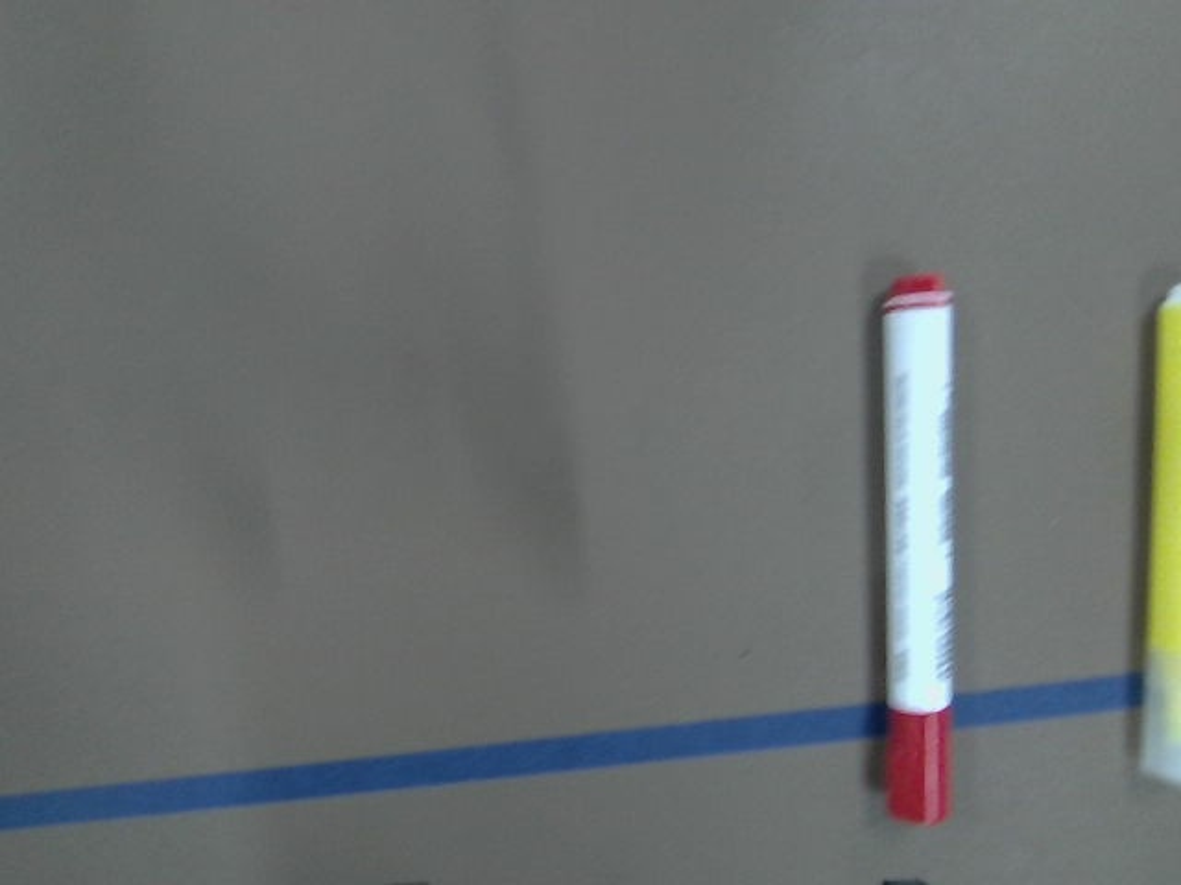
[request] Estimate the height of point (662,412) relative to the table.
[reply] 0.0 inches
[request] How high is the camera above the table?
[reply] 8.9 inches
